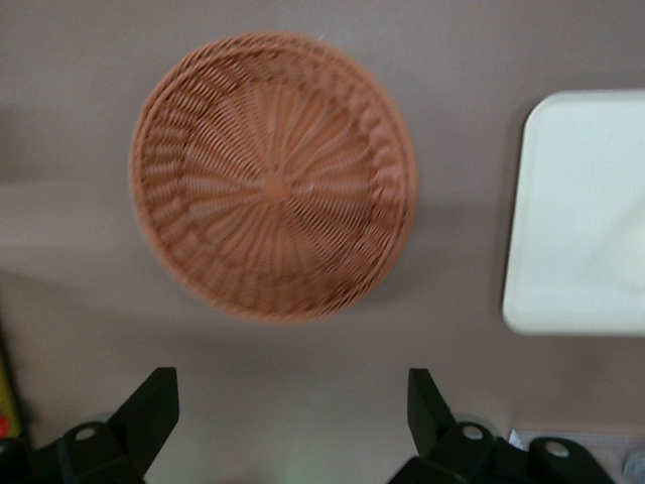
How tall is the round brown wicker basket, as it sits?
6.0 centimeters
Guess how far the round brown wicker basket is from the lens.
43.4 centimeters
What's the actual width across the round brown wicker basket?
28.8 centimeters
